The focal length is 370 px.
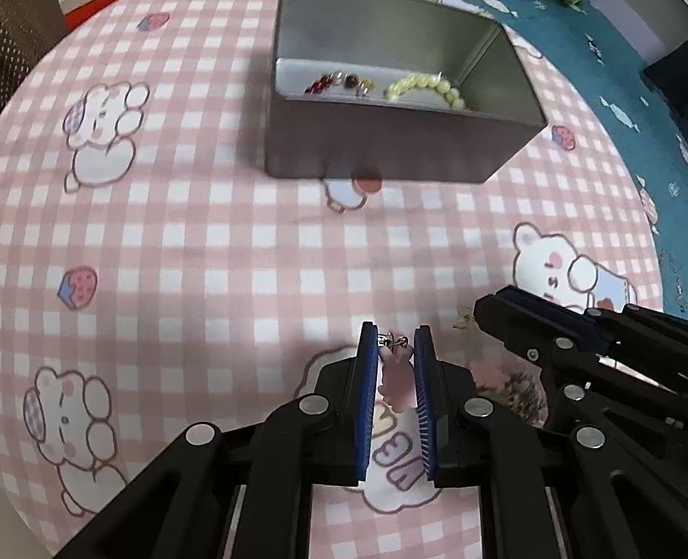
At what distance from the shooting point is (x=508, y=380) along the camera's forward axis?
18.8 centimetres

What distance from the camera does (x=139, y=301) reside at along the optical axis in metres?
0.16

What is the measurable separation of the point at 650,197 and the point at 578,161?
722 millimetres

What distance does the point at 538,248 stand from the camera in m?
0.22

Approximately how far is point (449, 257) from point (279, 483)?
16.8 cm

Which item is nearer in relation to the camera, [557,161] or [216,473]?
[216,473]

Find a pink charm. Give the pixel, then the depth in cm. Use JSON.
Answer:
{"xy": [398, 379], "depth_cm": 12.4}

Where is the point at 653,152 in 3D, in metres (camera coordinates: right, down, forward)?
(0.898, -0.357, 0.746)

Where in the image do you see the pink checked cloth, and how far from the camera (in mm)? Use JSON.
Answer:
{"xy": [185, 248], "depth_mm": 174}

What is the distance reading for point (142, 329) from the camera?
0.16m

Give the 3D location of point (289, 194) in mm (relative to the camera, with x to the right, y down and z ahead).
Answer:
(-30, -45, 192)

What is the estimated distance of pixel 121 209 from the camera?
0.558ft

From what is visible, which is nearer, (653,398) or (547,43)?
(653,398)

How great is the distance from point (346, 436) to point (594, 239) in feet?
0.84

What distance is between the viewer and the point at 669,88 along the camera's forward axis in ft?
2.67

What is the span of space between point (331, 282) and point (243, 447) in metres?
0.12

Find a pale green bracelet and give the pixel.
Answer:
(425, 82)

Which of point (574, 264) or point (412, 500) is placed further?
point (574, 264)

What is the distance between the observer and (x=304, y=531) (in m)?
0.06

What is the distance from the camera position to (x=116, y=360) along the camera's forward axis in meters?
0.15
